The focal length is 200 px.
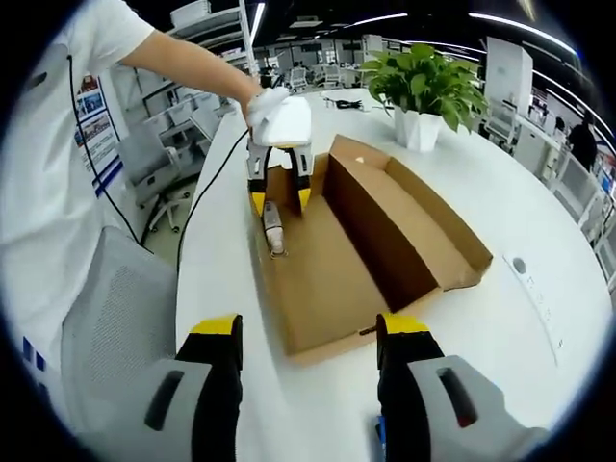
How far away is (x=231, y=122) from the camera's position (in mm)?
991

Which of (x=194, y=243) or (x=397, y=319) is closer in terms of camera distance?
(x=397, y=319)

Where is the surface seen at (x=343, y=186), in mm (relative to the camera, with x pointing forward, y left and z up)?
(333, -56, 70)

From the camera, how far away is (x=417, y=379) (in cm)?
4.5

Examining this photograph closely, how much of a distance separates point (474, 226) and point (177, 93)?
3824mm

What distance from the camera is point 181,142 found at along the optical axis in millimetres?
2105

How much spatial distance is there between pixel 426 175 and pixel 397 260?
0.321m

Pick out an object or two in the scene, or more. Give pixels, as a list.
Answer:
- table (500, 308)

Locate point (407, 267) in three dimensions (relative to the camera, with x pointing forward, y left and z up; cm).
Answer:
(20.8, -11.1, -4.5)

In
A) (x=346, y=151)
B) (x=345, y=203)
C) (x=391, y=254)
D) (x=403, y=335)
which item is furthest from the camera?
(x=346, y=151)

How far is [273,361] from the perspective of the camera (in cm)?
20.9

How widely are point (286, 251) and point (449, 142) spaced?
0.690 metres

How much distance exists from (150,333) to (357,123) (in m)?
0.867

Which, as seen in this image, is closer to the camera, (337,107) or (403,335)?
(403,335)

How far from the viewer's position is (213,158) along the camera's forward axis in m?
0.650

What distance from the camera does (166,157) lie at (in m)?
1.537

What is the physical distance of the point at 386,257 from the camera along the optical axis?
9.80 inches

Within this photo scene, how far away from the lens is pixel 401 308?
0.735 ft
